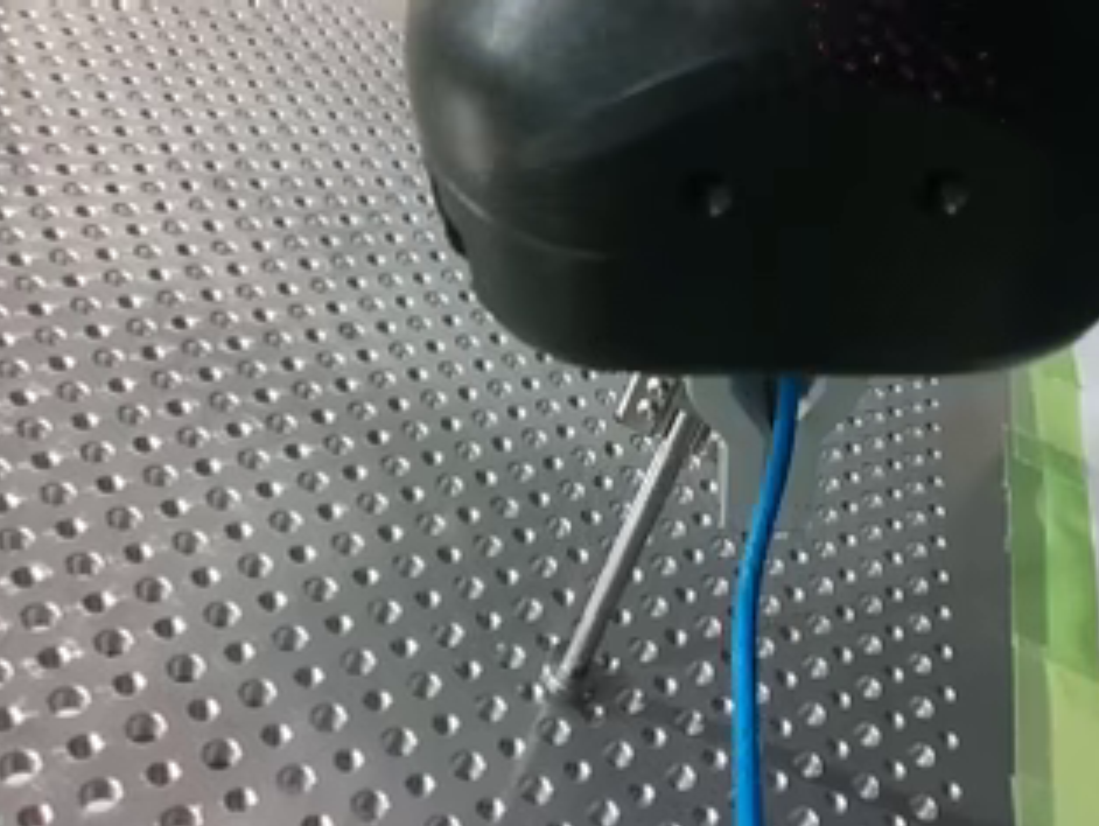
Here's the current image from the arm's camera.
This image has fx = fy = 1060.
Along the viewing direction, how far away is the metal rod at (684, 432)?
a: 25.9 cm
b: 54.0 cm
a
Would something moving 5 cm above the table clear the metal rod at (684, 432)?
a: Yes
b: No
b
